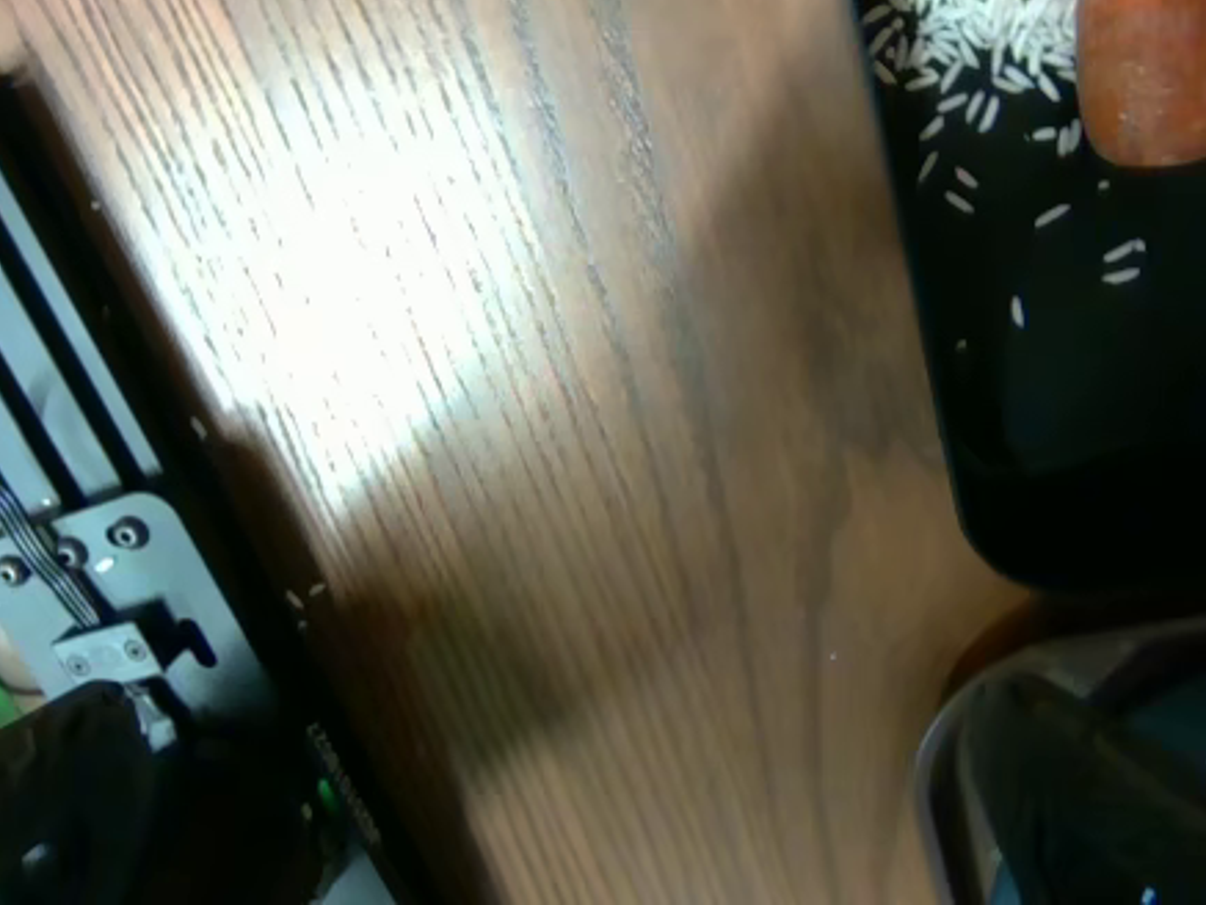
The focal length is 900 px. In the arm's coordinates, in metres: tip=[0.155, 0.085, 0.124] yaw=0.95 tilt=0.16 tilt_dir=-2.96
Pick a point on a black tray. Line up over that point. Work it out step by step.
Black tray: at (1185, 426)
Spot straight below the gripper: (610, 358)
Offset right in the picture ≈ 0.134 m
Offset up in the picture ≈ -0.009 m
Picture right, in the arm's axes = (cos(yaw), sin(yaw)) = (cos(0.95), sin(0.95)) = (0.582, 0.813)
Picture up, in the arm's axes = (-sin(yaw), cos(yaw)) = (-0.813, 0.582)
Move = offset right * picture right + offset up * picture up = 0.134 * (0.582, 0.813) + (-0.009) * (-0.813, 0.582) = (0.085, 0.104) m
Target = tip + move = (0.155, 0.085) + (0.085, 0.104) = (0.240, 0.189) m
Length of the move = sqrt(0.085^2 + 0.104^2) = 0.134 m
Already lined up (within 0.02 m)? 0.134 >= 0.02, so no
